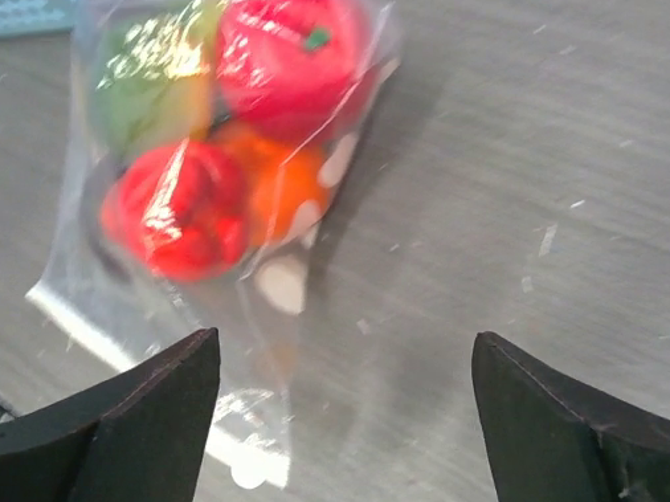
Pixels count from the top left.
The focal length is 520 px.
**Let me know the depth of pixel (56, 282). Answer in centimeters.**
39.1 centimeters.

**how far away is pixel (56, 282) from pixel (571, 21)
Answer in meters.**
0.388 meters.

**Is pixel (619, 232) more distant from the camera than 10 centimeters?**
Yep.

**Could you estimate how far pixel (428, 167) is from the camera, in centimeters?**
31.1 centimeters.

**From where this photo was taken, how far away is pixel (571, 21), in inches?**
11.8 inches.

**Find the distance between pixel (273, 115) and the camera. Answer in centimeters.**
24.5 centimeters.

